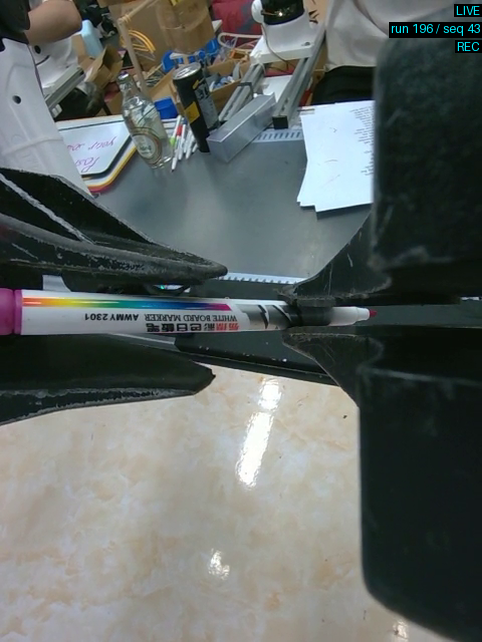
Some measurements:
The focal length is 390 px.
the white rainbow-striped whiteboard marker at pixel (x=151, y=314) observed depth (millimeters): 108
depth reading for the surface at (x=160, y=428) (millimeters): 451
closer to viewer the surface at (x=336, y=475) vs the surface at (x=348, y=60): surface at (x=336, y=475)
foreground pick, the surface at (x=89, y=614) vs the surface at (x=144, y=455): surface at (x=89, y=614)
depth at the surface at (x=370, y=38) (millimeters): 829
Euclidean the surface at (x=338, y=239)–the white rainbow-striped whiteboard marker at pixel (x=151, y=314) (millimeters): 489
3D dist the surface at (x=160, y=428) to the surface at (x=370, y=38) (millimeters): 896
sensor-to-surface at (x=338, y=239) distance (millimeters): 556
